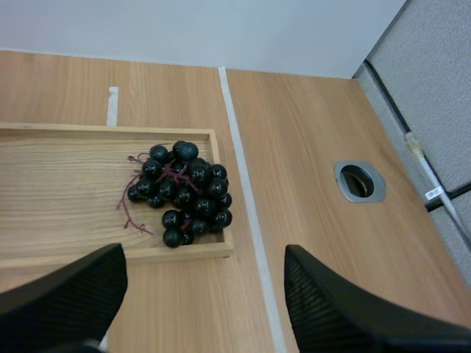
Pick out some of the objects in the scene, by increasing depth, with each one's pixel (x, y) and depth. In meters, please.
- black grape bunch: [197, 189], 0.294 m
- wooden tray: [62, 187], 0.305 m

